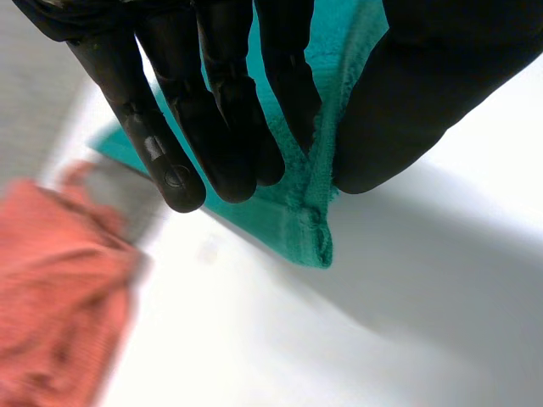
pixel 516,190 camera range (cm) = 17.8
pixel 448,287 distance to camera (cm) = 17.9
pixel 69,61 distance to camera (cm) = 63.9
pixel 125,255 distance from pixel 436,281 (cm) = 23.6
